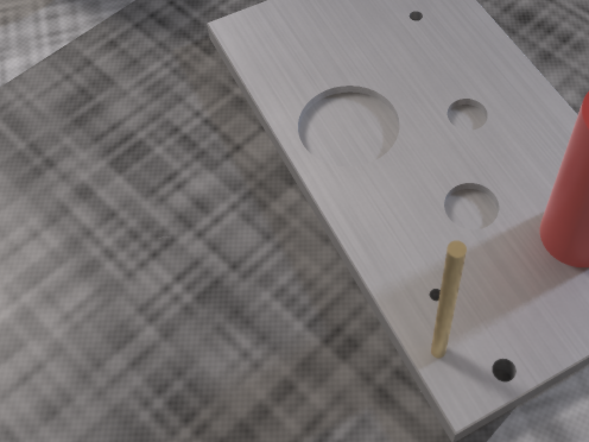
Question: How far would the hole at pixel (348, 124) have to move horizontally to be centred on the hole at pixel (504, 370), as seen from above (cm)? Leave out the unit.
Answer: 9.9

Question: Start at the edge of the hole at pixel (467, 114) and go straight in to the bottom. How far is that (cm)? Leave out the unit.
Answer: 0.3

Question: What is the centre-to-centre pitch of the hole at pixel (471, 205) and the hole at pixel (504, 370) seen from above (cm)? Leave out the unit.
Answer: 5.5

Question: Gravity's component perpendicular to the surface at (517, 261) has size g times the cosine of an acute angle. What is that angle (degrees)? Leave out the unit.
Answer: 0

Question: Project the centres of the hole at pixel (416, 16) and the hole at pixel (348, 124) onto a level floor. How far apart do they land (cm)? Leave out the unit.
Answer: 5.8

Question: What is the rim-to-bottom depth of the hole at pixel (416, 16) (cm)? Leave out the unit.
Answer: 0.4

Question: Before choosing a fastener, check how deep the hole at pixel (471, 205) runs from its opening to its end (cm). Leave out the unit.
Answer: 0.4

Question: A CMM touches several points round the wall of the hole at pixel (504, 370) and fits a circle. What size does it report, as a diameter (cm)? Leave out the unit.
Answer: 0.7

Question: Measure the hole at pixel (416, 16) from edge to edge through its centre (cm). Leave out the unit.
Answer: 0.5

